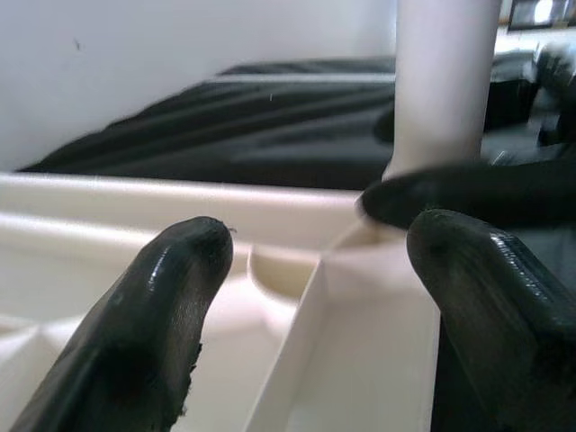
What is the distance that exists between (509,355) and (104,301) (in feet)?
0.229

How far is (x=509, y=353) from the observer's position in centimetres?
6.3

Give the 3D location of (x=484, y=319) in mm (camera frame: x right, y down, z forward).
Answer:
(36, 20, 69)

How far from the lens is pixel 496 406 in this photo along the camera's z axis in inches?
2.67

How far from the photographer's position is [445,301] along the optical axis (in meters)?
0.084

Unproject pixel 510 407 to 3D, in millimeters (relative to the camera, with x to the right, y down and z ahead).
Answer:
(38, 34, 64)

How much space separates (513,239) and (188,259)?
0.064m

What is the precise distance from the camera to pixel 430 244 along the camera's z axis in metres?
0.089

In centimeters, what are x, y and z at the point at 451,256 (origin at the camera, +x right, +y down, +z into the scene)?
(3.4, 0.9, 7.9)

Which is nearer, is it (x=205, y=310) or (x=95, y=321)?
(x=95, y=321)

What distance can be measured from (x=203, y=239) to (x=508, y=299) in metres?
0.062

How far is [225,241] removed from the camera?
9.7 centimetres

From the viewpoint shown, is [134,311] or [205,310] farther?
[205,310]

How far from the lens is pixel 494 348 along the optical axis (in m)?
0.066

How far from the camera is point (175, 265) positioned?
0.070m

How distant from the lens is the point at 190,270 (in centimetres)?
7.3

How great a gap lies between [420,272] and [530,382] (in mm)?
39

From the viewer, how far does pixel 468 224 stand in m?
0.080

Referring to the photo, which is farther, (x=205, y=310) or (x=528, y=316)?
(x=205, y=310)
